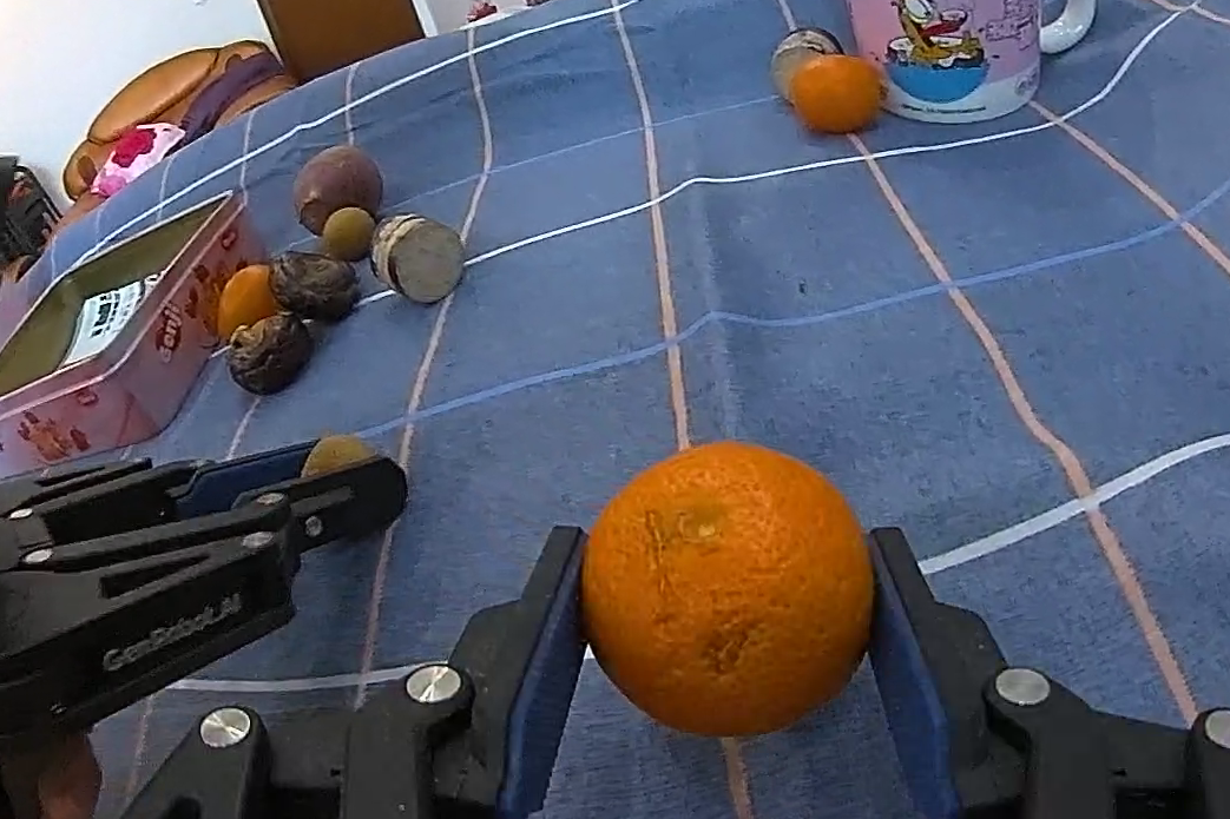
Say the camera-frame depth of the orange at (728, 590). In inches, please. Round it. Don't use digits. Four inches
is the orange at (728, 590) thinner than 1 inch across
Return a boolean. False
